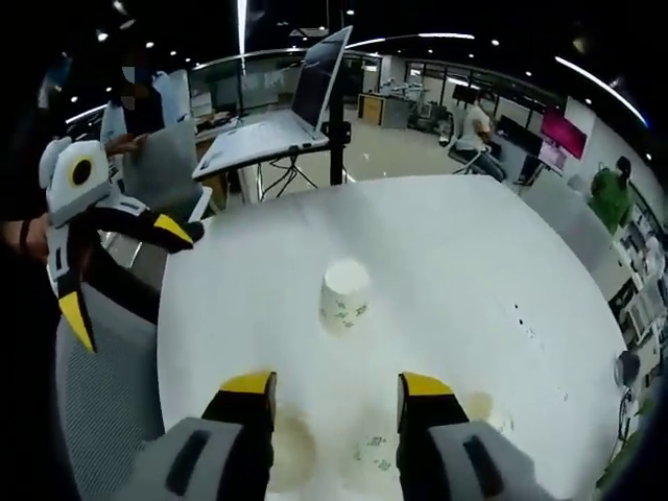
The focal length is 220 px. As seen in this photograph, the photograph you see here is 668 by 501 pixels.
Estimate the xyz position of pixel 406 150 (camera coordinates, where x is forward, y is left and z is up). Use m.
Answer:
(2.924, -1.103, 1.796)

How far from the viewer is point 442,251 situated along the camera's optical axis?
405mm

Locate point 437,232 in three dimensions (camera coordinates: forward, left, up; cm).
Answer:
(44.3, -22.6, 7.7)

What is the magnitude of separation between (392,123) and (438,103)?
131.0cm

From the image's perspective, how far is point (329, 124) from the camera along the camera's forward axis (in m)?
0.467

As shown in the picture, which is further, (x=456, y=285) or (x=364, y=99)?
(x=364, y=99)

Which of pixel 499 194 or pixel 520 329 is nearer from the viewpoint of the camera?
pixel 520 329

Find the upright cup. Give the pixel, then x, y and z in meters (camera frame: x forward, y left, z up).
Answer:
[287, 451], at (0.181, 0.054, -0.209)

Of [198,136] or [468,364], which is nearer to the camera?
[468,364]

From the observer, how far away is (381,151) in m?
2.784

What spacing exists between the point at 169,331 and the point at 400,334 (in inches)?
14.05

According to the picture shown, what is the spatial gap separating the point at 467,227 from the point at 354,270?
0.387 m

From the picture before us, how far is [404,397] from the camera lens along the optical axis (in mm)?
79

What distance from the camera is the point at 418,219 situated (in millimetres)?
470

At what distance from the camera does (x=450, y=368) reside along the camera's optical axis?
9.89 inches

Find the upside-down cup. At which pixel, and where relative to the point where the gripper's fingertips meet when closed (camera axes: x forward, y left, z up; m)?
(344, 296), offset (0.109, 0.000, 0.023)

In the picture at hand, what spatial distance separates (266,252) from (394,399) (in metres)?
0.315

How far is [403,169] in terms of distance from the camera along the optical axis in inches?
94.00

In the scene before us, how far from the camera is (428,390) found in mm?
81
